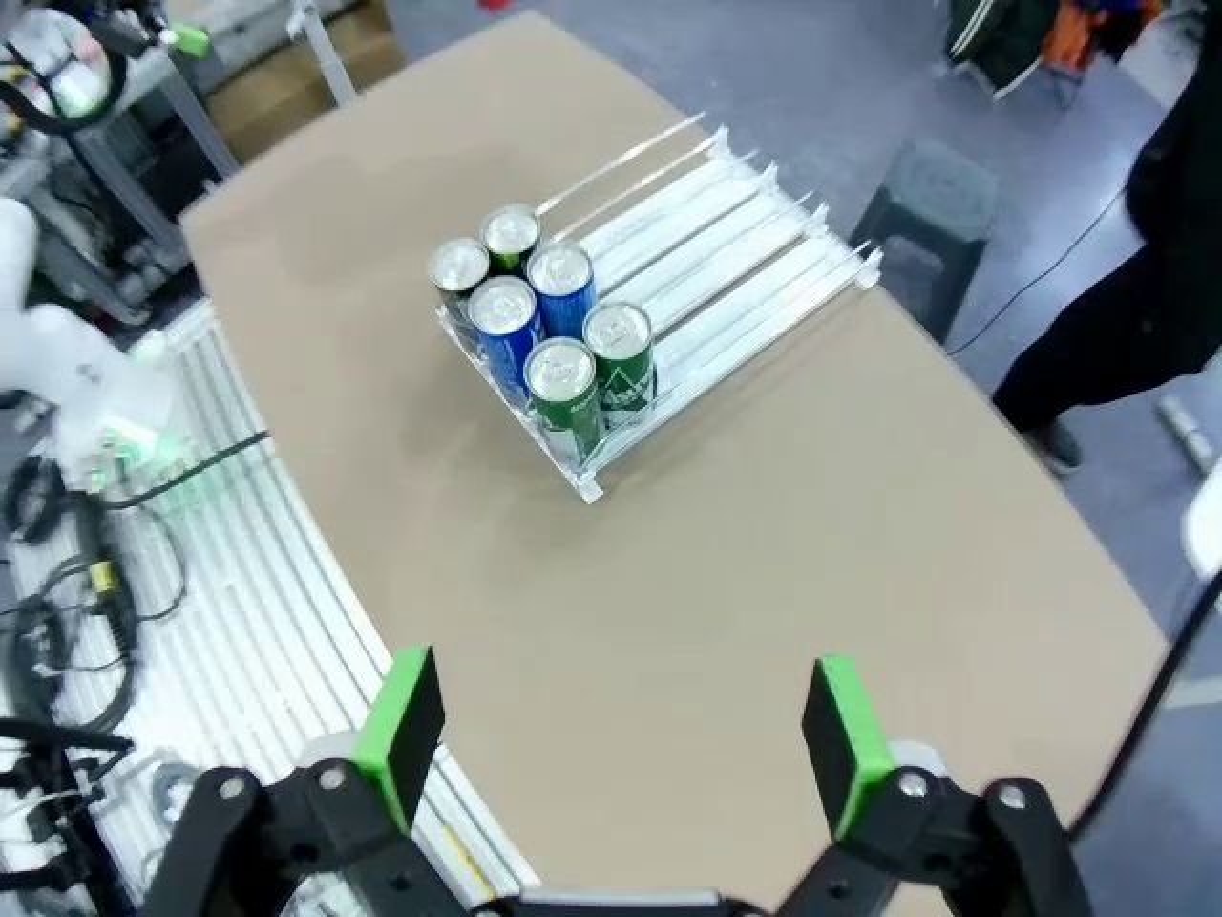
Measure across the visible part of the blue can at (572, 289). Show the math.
Physical size ≈ 4.5 cm
Endpoints: (537, 293), (594, 287)
Size in the image = √((594 - 537)² + (293 - 287)²) = 57 px
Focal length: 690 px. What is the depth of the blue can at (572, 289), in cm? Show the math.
Depth = focal length × physical size / size in the image = 690 × 4.5 / 57 = 54.5 cm
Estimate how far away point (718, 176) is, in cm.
70.7
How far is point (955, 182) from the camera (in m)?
1.267
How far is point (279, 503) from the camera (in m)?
0.766
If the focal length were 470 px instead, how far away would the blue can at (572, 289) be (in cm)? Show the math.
Depth = focal length × physical size / size in the image = 470 × 4.5 / 57 = 37.1 cm
